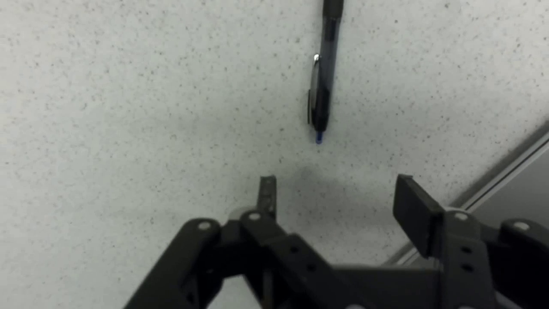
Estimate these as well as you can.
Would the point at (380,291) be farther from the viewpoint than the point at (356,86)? nope
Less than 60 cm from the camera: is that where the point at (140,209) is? yep
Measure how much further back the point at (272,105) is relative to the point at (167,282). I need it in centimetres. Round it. about 13 cm
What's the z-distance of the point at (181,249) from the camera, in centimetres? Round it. about 10 cm
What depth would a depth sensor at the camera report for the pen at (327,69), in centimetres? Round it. about 20 cm
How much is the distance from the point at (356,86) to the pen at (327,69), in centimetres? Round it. about 2 cm
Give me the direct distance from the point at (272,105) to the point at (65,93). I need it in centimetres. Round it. about 15 cm
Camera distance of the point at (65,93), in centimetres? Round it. about 22 cm
